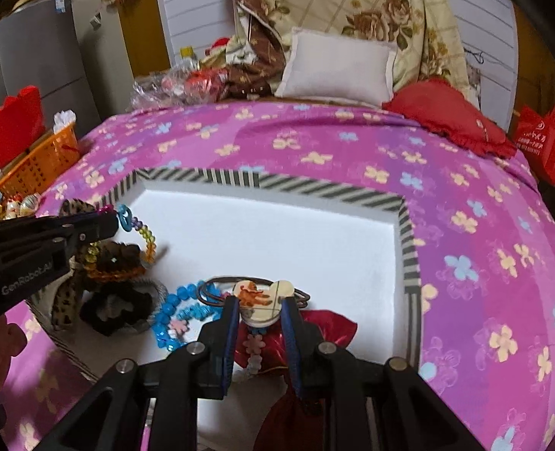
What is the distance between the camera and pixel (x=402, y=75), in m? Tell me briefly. From where the picture was taken, pixel (x=402, y=75) is about 0.662 meters away.
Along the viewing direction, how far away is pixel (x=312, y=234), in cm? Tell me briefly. Pixel (x=312, y=234) has a depth from the camera of 21.3 centimeters.
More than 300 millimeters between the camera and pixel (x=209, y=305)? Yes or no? No
